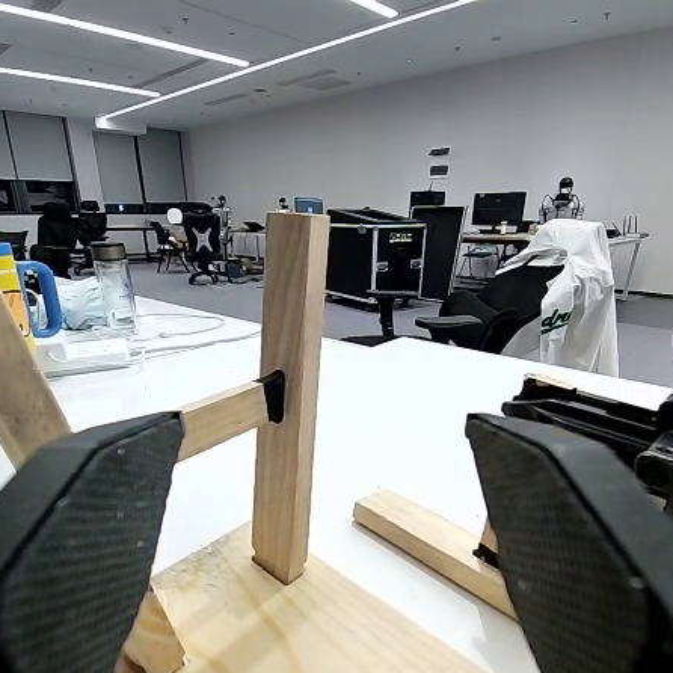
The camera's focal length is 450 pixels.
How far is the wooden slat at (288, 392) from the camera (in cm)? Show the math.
Actual size ~ 21.4 cm
Opposite edges: (278, 578), (298, 215)
Size in the image = sqrt((298 - 278)**2 + (578 - 215)**2) = 364 px
Distance = focal length * actual size / size in the image = 450 * 21.4 / 364 = 26.5 cm
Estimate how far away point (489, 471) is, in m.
0.088
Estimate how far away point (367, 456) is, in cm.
46.3
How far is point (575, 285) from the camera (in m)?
1.582
